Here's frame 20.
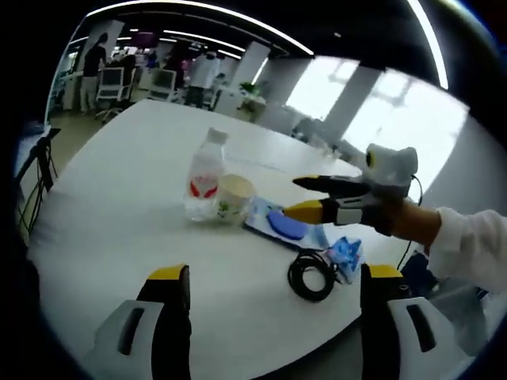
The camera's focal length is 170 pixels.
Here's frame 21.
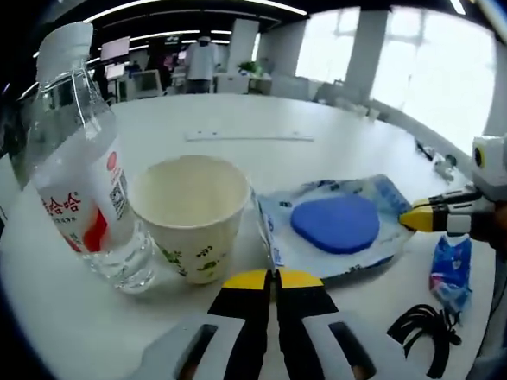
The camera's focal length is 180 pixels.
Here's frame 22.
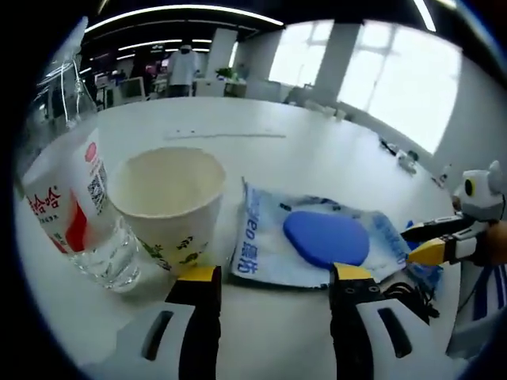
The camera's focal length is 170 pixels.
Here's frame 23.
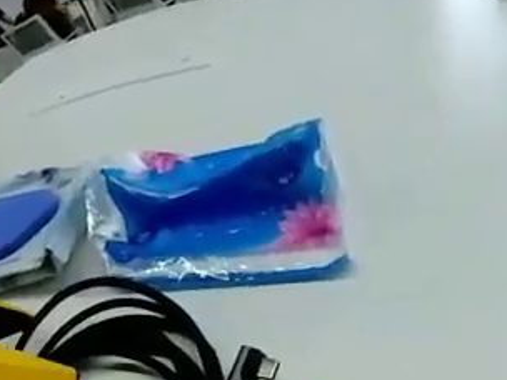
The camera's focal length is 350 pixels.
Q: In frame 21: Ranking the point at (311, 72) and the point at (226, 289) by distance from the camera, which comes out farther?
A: point at (311, 72)
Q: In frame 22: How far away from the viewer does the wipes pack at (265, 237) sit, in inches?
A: 6.0
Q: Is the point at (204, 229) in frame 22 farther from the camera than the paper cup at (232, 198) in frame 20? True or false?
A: false
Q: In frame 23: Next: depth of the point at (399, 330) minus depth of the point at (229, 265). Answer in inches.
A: -1.5
